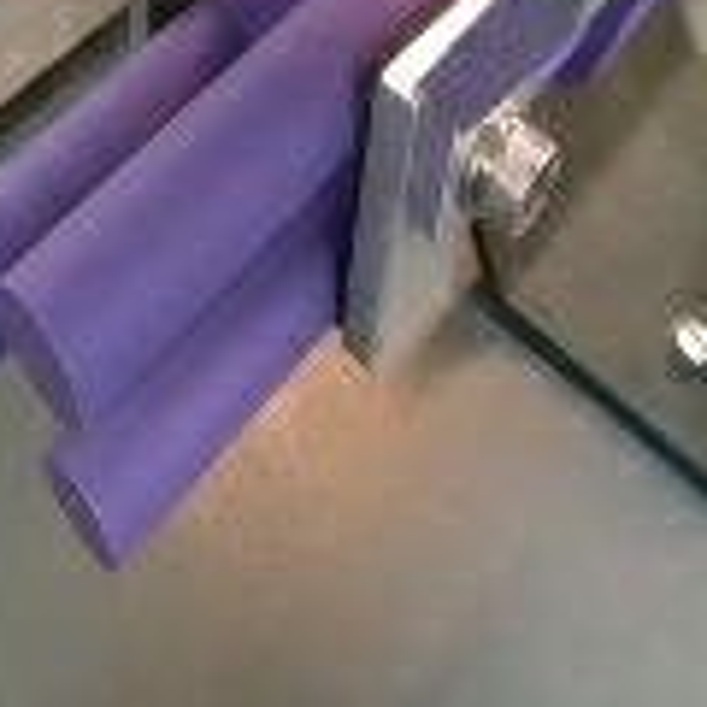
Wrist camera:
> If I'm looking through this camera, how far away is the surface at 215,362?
approx. 0.123 m
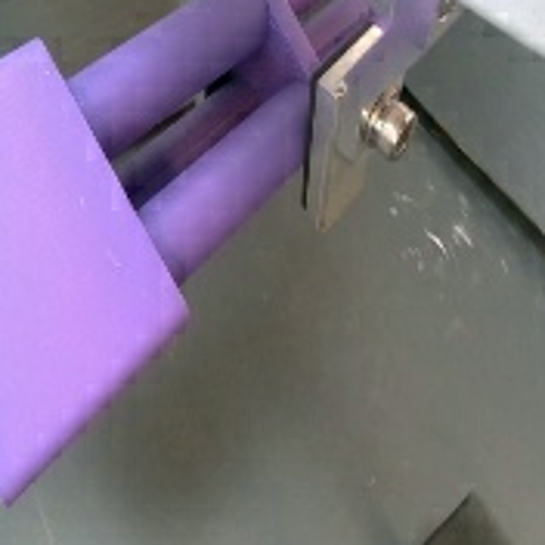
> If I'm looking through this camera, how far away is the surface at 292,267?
approx. 0.247 m
